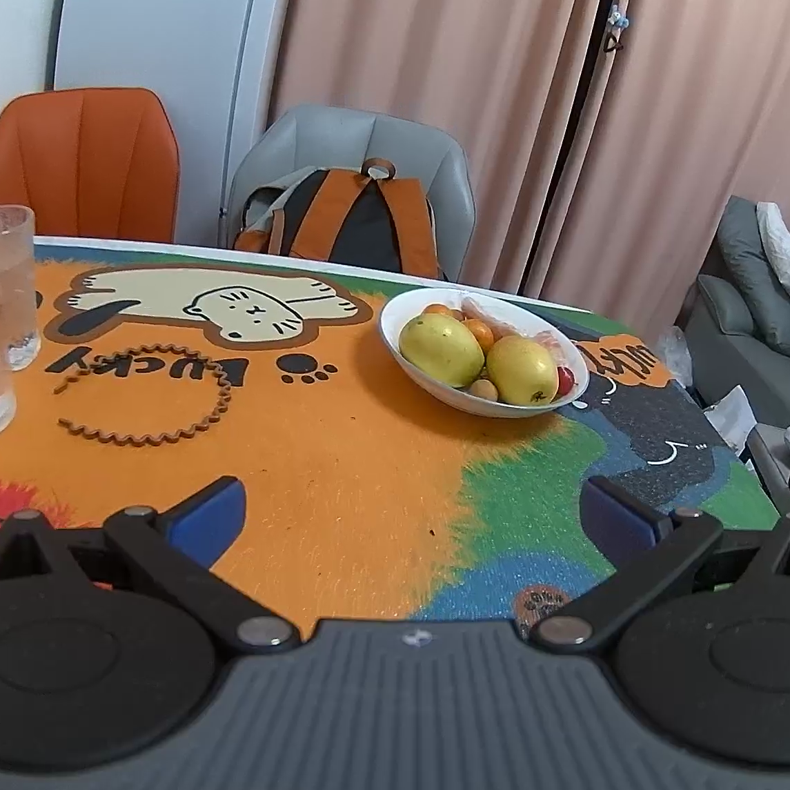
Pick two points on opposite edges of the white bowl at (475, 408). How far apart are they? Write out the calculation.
True span ≈ 20.2 cm
Edges: (380, 321), (585, 389)
Span in pixels = √((585 − 380)² + (389 − 321)²) = 216 px
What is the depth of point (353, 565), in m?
0.29
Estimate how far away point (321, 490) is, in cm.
33.6
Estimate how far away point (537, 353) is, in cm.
43.6
